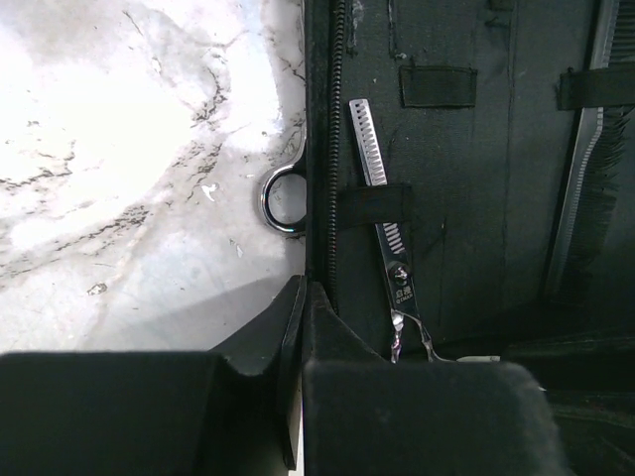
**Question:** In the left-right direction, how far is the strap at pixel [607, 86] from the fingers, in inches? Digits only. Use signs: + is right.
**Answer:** +5.9

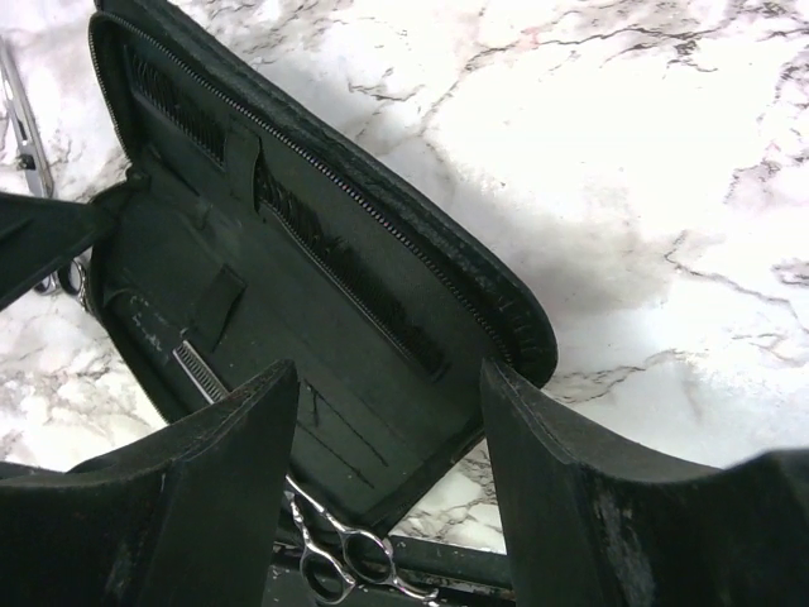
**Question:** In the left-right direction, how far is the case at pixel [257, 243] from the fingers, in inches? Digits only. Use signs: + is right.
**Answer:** -2.3

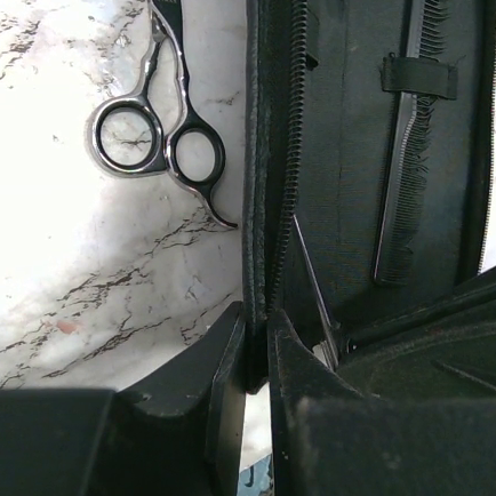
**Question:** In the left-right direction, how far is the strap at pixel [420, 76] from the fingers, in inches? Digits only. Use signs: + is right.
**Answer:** +3.1

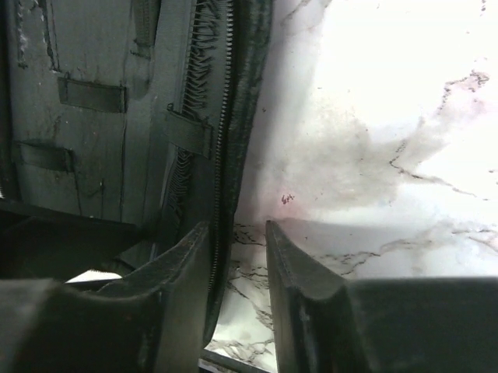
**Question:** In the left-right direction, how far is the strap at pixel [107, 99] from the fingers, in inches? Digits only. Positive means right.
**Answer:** -3.1

